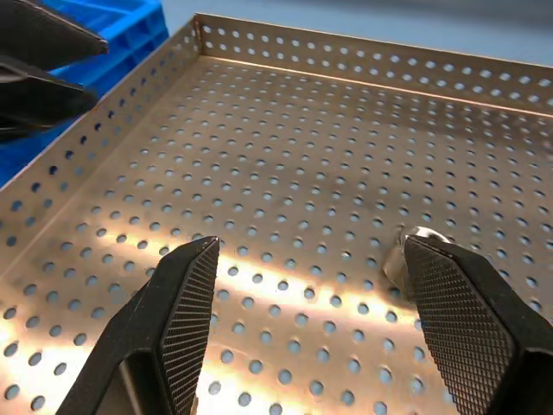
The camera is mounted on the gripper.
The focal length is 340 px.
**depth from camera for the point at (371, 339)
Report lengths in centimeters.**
18.7

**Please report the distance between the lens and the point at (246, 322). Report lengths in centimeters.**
19.2

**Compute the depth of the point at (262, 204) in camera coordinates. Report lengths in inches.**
9.8

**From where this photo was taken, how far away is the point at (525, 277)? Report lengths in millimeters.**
214

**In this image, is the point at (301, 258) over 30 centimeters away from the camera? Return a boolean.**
false

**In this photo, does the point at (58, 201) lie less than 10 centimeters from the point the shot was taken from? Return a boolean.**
false

